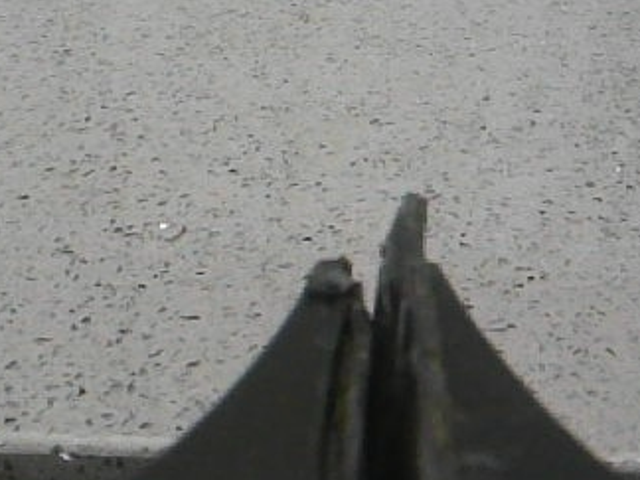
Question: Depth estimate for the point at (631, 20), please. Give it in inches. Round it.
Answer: It's about 15 inches away.

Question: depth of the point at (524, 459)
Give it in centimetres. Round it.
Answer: Somewhere near 8 centimetres.

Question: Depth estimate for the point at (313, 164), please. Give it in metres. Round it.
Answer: 0.28 metres, roughly.

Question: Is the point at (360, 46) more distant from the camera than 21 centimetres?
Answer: yep

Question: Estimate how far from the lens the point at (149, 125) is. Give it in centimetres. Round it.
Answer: It's roughly 29 centimetres from the lens.

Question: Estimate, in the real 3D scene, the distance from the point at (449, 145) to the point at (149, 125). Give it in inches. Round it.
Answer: approx 4 inches

